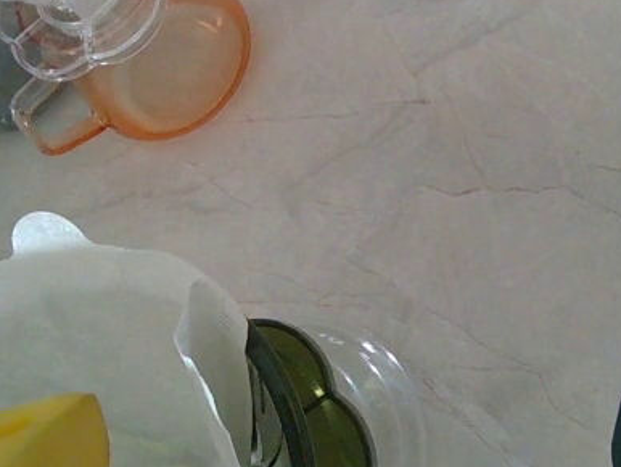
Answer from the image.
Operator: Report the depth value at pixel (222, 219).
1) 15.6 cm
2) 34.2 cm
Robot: 2)
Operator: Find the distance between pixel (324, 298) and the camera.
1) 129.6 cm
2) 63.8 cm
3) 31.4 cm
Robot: 3)
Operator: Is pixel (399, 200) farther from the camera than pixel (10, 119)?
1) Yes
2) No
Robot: 2)
